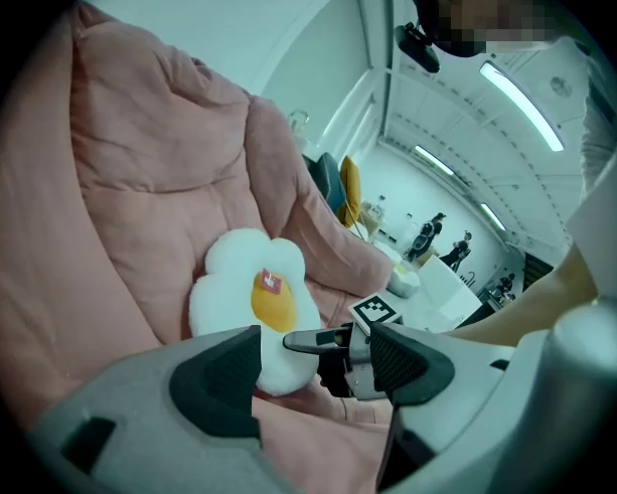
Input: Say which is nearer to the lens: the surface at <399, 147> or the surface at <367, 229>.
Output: the surface at <367, 229>
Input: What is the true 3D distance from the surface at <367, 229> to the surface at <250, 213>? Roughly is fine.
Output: 284 centimetres
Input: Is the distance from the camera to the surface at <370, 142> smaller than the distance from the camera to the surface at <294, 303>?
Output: no
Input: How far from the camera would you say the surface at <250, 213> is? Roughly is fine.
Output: 36 centimetres
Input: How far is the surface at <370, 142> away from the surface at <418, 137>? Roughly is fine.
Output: 123 centimetres
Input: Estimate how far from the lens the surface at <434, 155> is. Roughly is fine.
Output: 288 centimetres
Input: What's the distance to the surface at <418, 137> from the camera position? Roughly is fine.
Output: 268 centimetres
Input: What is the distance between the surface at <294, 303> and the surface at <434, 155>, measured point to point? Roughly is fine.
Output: 482 centimetres
